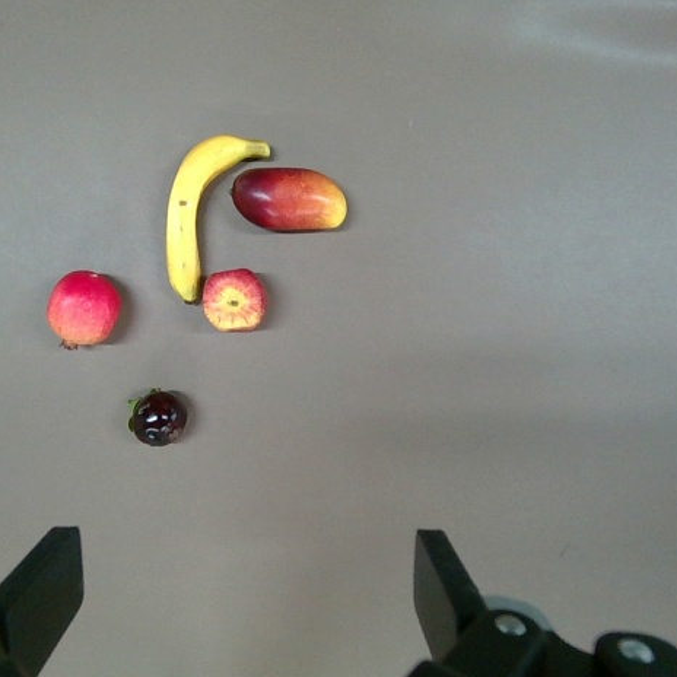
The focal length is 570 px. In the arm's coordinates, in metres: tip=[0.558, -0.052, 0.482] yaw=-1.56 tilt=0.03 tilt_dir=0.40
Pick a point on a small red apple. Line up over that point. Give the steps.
Small red apple: pixel (235, 293)
Spot straight below the gripper: (280, 374)
Gap right in the picture ≈ -0.043 m
Gap up in the picture ≈ 0.090 m
Picture right, in the arm's axes = (cos(yaw), sin(yaw)) = (cos(-1.56), sin(-1.56)) = (0.011, -1.000)
Picture up, in the arm's axes = (-sin(yaw), cos(yaw)) = (1.000, 0.011)
Move = gap right * picture right + gap up * picture up = -0.043 * (0.011, -1.000) + 0.090 * (1.000, 0.011) = (0.090, 0.044) m
Goal = tip + move = (0.558, -0.052) + (0.090, 0.044) = (0.648, -0.008) m
Distance to move = sqrt(0.090^2 + 0.044^2) = 0.100 m
Lined up before the move (within 0.02 m)? 0.100 >= 0.02, so no
